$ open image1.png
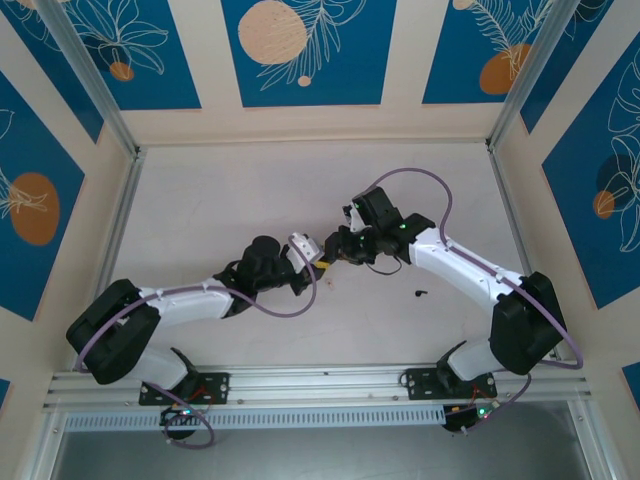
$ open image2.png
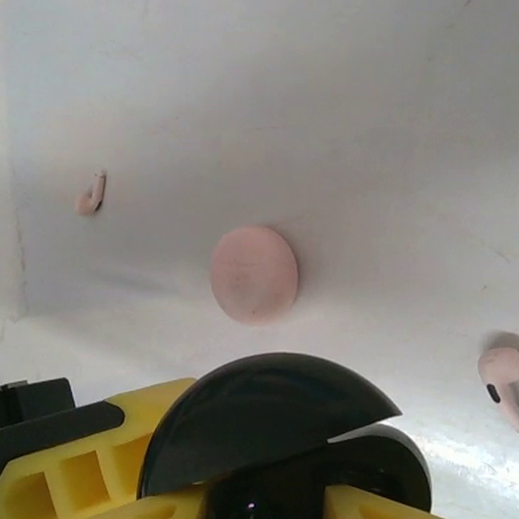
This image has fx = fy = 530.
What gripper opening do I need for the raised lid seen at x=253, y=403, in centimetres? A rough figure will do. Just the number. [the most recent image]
2
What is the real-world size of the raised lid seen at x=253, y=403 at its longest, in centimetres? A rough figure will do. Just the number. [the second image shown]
4
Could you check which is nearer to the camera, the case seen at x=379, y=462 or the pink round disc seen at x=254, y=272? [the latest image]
case
